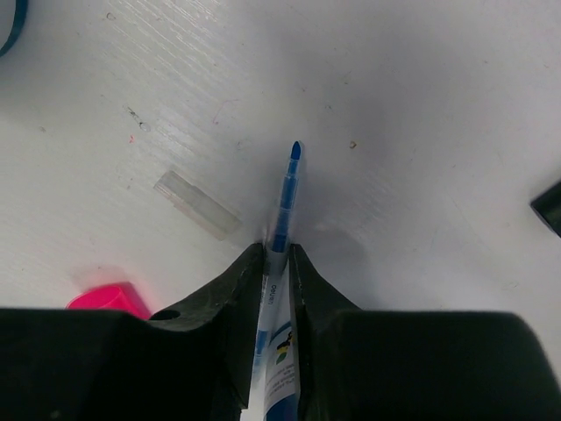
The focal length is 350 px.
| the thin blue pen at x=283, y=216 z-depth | 13.9 centimetres |
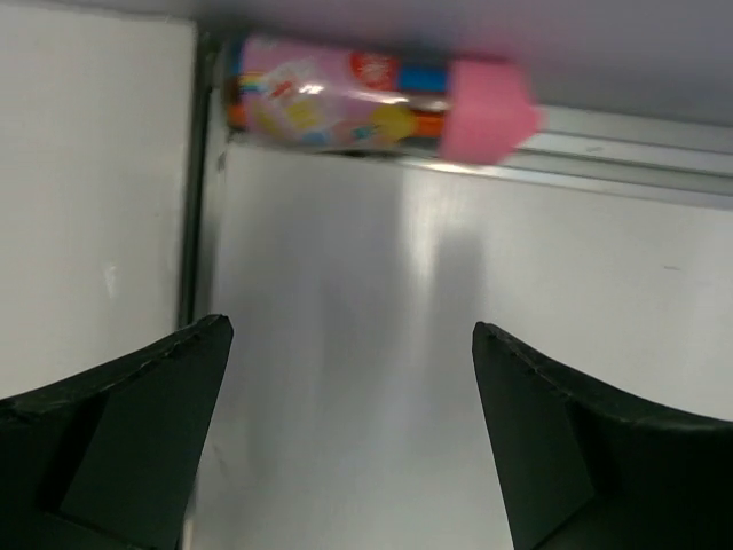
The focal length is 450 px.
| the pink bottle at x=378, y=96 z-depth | 17.6 centimetres |
